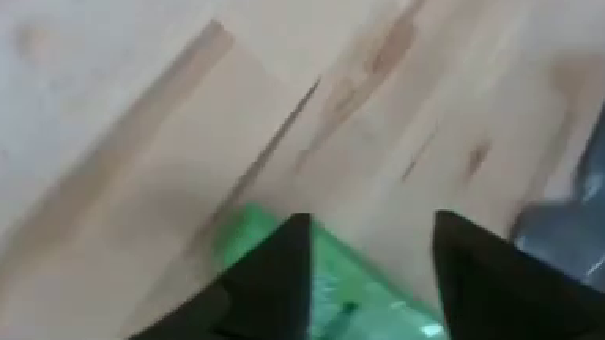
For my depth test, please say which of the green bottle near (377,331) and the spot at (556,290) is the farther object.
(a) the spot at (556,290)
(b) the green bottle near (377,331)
b
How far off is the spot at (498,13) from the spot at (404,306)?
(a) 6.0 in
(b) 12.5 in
a
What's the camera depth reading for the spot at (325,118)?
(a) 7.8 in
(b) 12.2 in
a
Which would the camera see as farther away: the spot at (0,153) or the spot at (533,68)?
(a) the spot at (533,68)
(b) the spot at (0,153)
a
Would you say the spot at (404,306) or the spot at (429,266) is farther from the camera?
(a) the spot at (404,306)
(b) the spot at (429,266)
b
